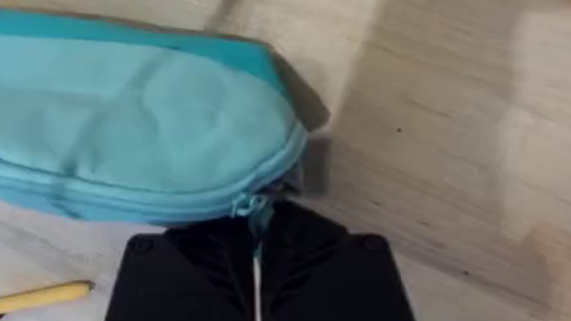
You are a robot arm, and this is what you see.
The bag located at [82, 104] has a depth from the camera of 0.191 m.
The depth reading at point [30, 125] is 0.185 m.
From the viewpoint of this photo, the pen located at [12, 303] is 0.304 m away.
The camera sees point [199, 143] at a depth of 0.187 m.
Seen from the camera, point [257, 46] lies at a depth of 0.213 m.
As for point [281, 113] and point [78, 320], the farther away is point [78, 320].
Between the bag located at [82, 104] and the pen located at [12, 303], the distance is 0.194 m.
